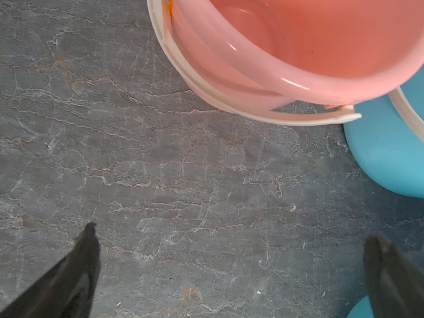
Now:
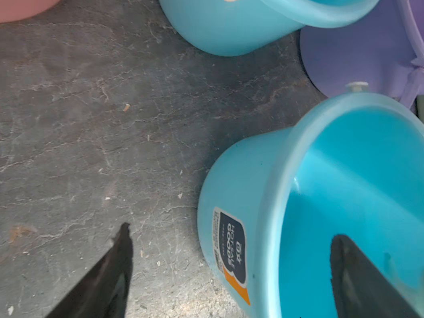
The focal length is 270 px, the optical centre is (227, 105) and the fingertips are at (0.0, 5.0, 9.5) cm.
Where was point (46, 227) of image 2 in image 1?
[208, 298]
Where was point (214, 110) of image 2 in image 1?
[365, 239]
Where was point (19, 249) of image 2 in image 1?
[185, 309]
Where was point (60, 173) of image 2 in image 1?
[231, 251]
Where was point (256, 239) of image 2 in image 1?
out of view
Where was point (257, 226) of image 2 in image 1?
out of view
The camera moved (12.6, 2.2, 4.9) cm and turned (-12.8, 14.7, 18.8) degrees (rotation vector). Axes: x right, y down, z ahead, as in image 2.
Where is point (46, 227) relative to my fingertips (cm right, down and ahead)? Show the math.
Same point in image 1: (208, 298)
Lens distortion: small
Without the rotation = (208, 298) rotated by (12.8, -14.7, -18.8) degrees = (193, 229)
Disparity in x = 193 - 46 = 147 px
Pixels from centre = 193 - 227 = -34 px
Depth = (focal length · move right - pixels from centre · move ahead) / disparity = (270 · 12.6 - (-34) · 4.9) / 147 = (3402 - (-166.6)) / 147 = 3568.6 / 147 = 24.3 cm
Right of the camera ≈ -16.4 cm
Down from the camera ≈ 10.3 cm
Offset = (right, down, depth) - fingertips = (-16.4, 10.3, 24.3) - (0.0, 5.0, 9.5) = (-16.4, 5.3, 14.8) cm
Between the fingers? no
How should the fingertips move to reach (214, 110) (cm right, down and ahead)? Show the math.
Same point in image 1: (365, 239)
Lens distortion: small
Without the rotation = (365, 239) rotated by (12.8, -14.7, -18.8) degrees = (302, 130)
Disparity in x = 302 - 214 = 88 px
Pixels from centre = 302 - 227 = 75 px
Depth = (focal length · move right - pixels from centre · move ahead) / disparity = (270 · 12.6 - 75 · 4.9) / 88 = (3402 - 367.5) / 88 = 3034.5 / 88 = 34.5 cm
Right of the camera = (x - centre x) · depth / focal length = (214 - 227) · 34.5 / 270 = -1.7 cm
Down from the camera = (y - centre y) · depth / focal length = (110 - 105) · 34.5 / 270 = 0.6 cm
Offset = (right, down, depth) - fingertips = (-1.7, 0.6, 34.5) - (0.0, 5.0, 9.5) = (-1.7, -4.4, 25.0) cm
Between the fingers? no
